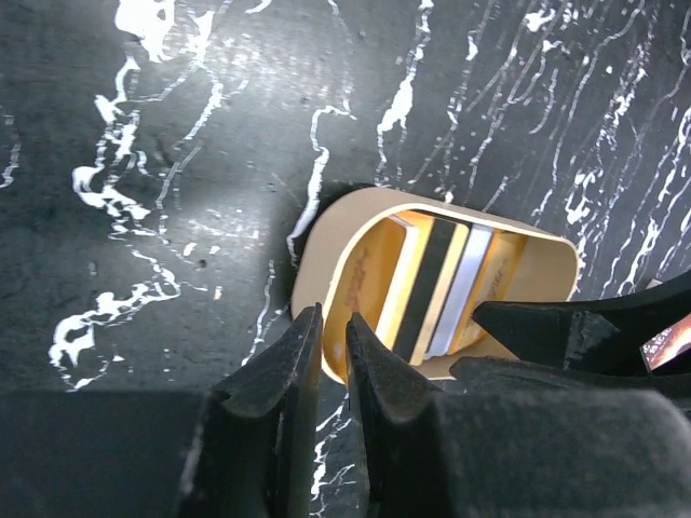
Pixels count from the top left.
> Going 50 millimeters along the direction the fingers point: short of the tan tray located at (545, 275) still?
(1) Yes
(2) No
(1) Yes
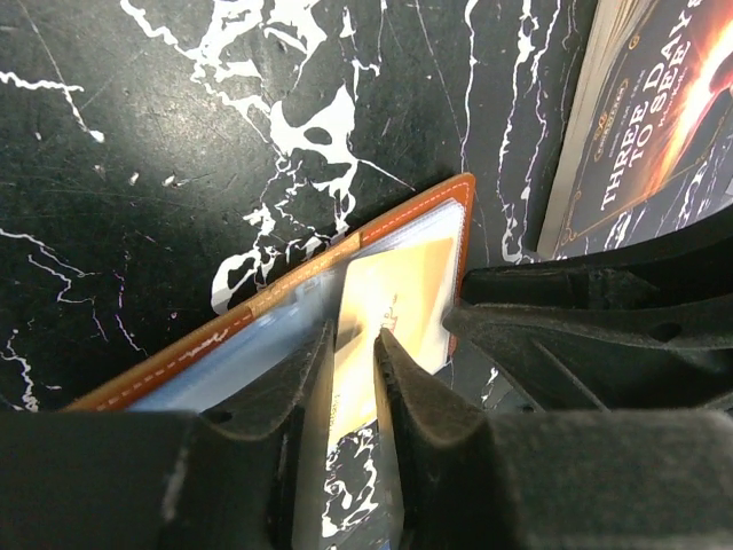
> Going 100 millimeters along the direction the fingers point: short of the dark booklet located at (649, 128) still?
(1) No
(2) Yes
(2) Yes
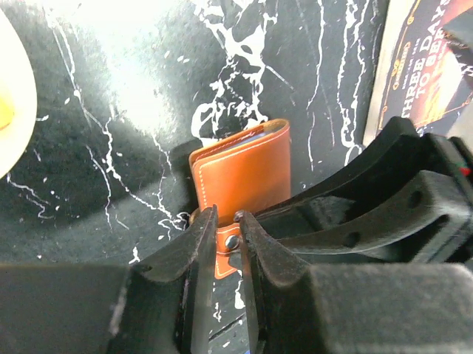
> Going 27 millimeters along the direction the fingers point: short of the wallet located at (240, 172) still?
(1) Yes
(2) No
(1) Yes
